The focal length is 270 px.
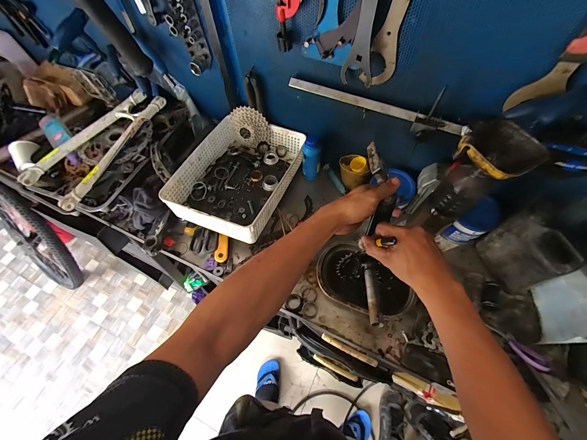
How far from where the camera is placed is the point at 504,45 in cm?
41.5

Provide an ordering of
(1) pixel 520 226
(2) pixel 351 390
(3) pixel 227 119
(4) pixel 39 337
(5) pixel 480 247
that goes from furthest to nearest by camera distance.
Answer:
(4) pixel 39 337 > (2) pixel 351 390 > (3) pixel 227 119 > (5) pixel 480 247 > (1) pixel 520 226

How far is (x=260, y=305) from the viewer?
0.340 meters

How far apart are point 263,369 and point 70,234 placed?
141.9cm

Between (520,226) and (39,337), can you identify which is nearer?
(520,226)

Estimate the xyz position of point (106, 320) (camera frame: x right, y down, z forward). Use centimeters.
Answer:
(-99.6, 53.5, 142.8)

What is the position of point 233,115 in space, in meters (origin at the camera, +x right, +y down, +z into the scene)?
(-0.161, -0.283, 0.722)

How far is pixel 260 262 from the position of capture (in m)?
0.360

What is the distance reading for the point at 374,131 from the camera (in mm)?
629

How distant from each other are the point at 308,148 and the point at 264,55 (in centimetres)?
22.4

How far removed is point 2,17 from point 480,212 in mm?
1495

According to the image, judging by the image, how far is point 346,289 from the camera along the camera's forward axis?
634mm

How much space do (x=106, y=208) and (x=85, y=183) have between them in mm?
71

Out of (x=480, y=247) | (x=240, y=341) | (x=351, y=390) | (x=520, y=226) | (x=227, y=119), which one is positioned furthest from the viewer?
(x=351, y=390)

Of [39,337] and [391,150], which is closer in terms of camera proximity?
[391,150]

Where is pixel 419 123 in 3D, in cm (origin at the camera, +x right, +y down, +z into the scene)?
(24.3, -18.6, 51.4)

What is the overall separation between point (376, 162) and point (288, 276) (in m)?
0.256

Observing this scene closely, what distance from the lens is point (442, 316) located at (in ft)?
1.163

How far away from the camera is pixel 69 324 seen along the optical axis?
1412 millimetres

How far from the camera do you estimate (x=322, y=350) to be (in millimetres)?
812

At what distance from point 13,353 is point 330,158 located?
72.84 inches

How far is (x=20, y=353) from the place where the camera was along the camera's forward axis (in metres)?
1.346

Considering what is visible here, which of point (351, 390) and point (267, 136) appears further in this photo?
point (351, 390)
